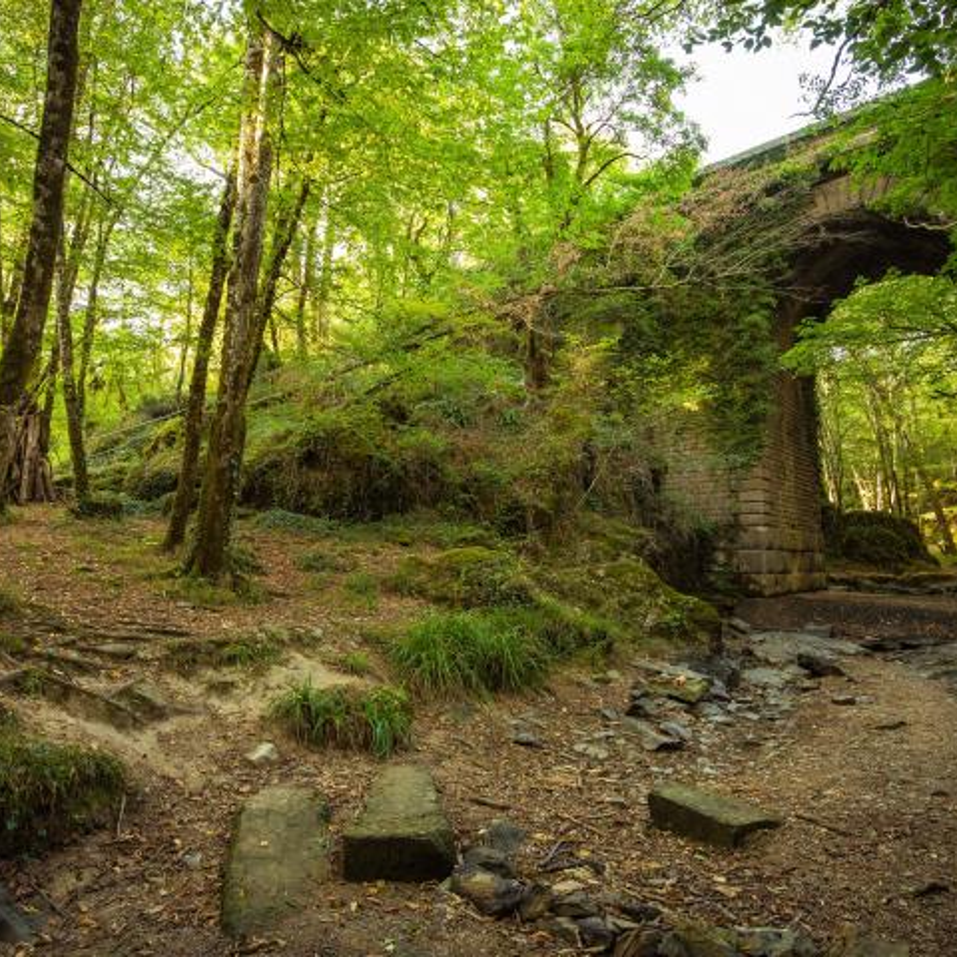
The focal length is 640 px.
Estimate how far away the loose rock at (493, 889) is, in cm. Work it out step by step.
Opposite edges: (449, 878), (523, 902)
True size ≈ 33.3 cm
Size in pixels = √((523 − 449)² + (902 − 878)²) = 78 px
Distance from the camera = focal length × true size / size in pixels = 640 × 33.3 / 78 = 273.2 cm
